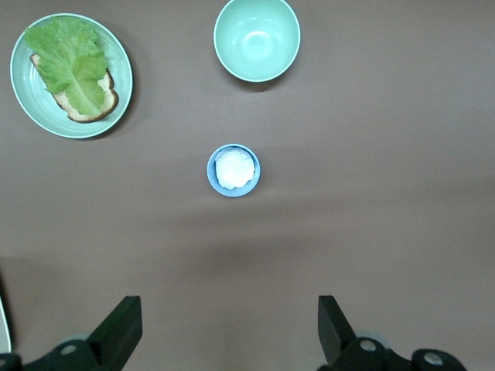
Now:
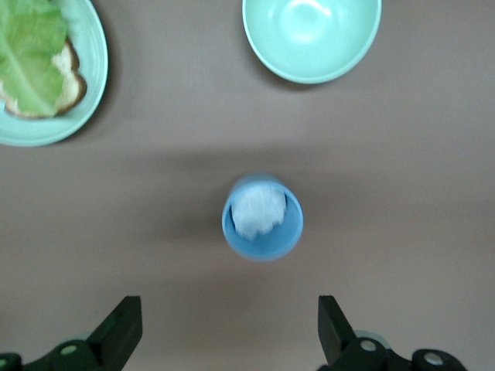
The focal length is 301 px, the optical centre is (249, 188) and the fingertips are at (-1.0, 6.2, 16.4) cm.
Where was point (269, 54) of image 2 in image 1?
[235, 68]
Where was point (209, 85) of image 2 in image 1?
[198, 92]
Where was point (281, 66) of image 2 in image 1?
[244, 75]
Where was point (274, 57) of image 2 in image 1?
[239, 69]
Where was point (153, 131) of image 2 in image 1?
[162, 125]
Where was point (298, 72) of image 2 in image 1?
[255, 77]
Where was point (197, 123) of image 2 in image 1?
[192, 118]
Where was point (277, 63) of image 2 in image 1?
[241, 73]
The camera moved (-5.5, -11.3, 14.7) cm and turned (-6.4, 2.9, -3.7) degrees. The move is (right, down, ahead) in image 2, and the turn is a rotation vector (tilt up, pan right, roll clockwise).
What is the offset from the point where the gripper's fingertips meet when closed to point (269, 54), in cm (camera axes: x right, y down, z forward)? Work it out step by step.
Same point in image 1: (235, 68)
Lens distortion: small
Corrected for the turn = (235, 68) rotated by (6.4, -2.9, 3.7) degrees = (228, 25)
Shift in x = 228 − 269 = -41 px
Pixels from centre = 228 − 249 = -21 px
Depth = (focal length × move right − pixels from centre × move ahead) ÷ shift = (301 × (-5.5) − (-21) × 14.7) ÷ (-41) = (-1655.5 − (-308.7)) ÷ (-41) = -1346.8 ÷ (-41) = 32.8 cm
Right of the camera ≈ 2.2 cm
Down from the camera ≈ -14.8 cm
Offset = (right, down, depth) − fingertips = (2.2, -14.8, 32.8) − (-1.0, 6.2, 16.4) = (3.2, -21.0, 16.4) cm
Would the fingertips close on that exact spot? no
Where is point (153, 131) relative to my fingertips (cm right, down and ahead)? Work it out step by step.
Same point in image 1: (162, 125)
Lens distortion: small
Corrected for the turn = (162, 125) rotated by (6.4, -2.9, 3.7) degrees = (148, 81)
Shift in y = 81 − 131 = -50 px
Pixels from centre = 81 − 188 = -107 px
Depth = (focal length × move down − pixels from centre × move ahead) ÷ shift = (301 × (-11.3) − (-107) × 14.7) ÷ (-50) = (-3401.3 − (-1572.9)) ÷ (-50) = -1828.4 ÷ (-50) = 36.6 cm
Right of the camera ≈ -11.8 cm
Down from the camera ≈ -7.1 cm
Offset = (right, down, depth) − fingertips = (-11.8, -7.1, 36.6) − (-1.0, 6.2, 16.4) = (-10.8, -13.3, 20.2) cm
Would the fingertips close on that exact spot? no
